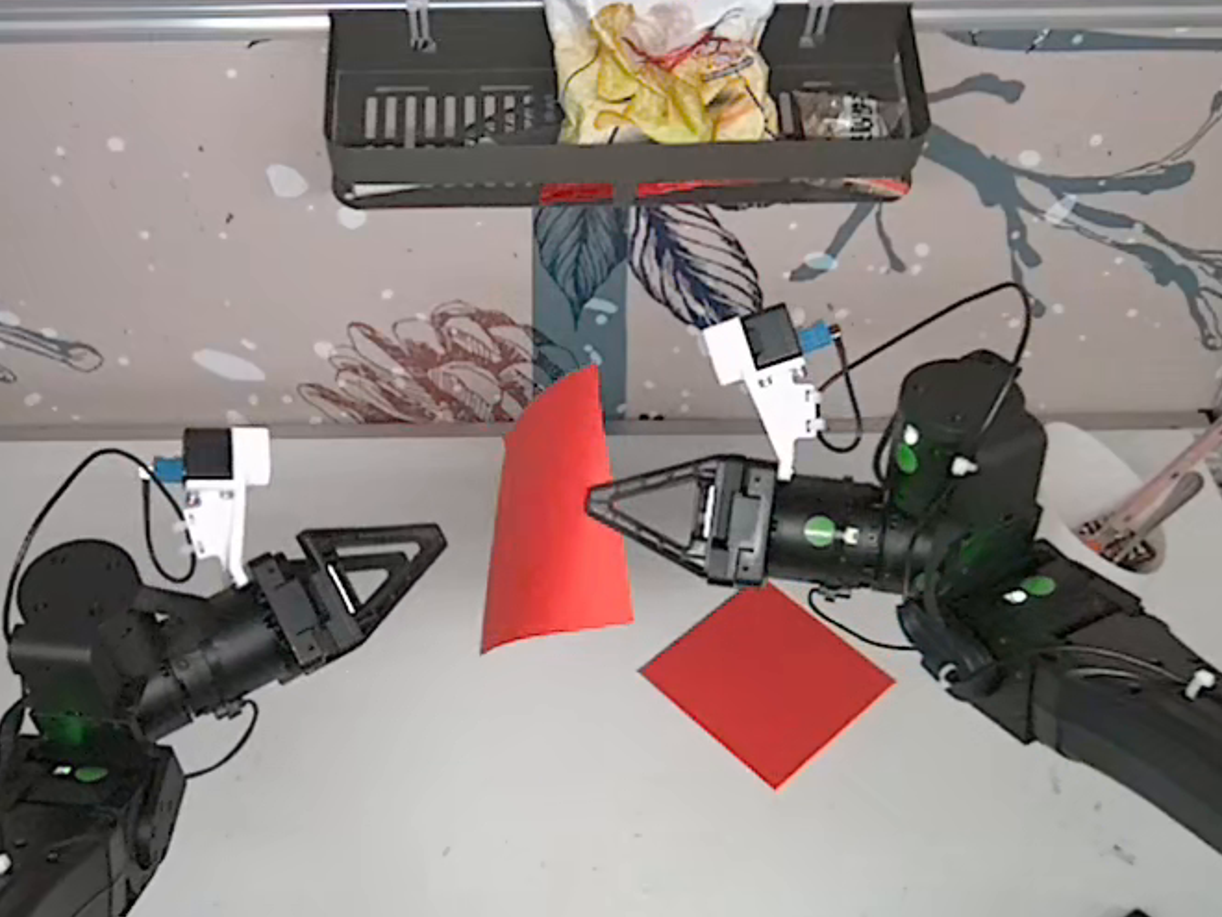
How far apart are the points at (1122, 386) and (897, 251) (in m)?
0.27
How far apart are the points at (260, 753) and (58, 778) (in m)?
0.11
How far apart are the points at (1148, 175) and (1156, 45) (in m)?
0.13
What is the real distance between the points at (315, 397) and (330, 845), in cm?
46.8
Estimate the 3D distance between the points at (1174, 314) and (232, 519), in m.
0.92
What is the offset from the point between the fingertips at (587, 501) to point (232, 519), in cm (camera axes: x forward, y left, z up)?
-1.0, 19.2, -1.0
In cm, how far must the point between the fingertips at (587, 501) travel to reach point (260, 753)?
22.5
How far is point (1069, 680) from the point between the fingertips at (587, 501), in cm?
26.4
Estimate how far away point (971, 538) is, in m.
0.64
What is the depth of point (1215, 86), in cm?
105.5
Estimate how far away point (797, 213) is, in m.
1.14
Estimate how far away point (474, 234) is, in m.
1.15
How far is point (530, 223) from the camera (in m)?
1.14
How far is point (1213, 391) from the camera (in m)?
1.26
